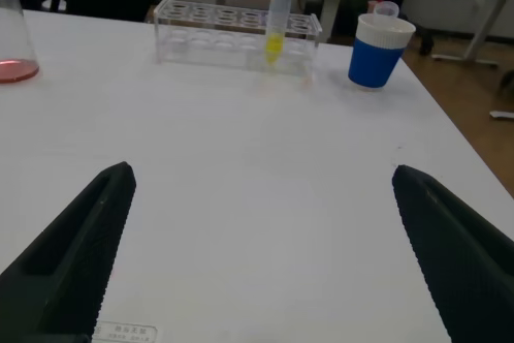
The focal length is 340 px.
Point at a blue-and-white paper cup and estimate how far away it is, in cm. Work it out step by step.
Position in the image: (384, 31)
Edge pixels: (354, 47), (401, 55)
Span in the image = √((401 - 354)² + (55 - 47)²) = 48 px
True span ≈ 6.5 cm
Depth = focal length · true span / span in the image = 340 · 6.5 / 48 = 46.0 cm
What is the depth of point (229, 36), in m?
0.560
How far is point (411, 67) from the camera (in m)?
2.517
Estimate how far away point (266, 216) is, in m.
0.301
